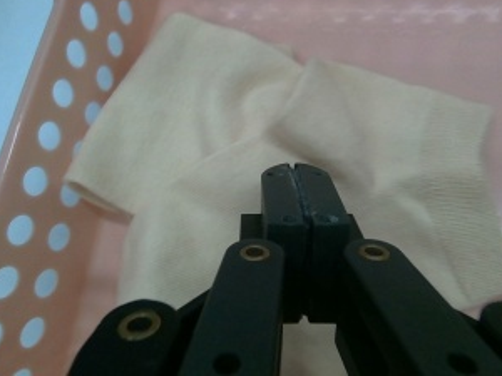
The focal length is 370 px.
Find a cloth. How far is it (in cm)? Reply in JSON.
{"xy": [390, 134], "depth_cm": 12.7}
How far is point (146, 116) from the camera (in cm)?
13.3
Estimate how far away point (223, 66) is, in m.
0.14
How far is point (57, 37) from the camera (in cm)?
11.5
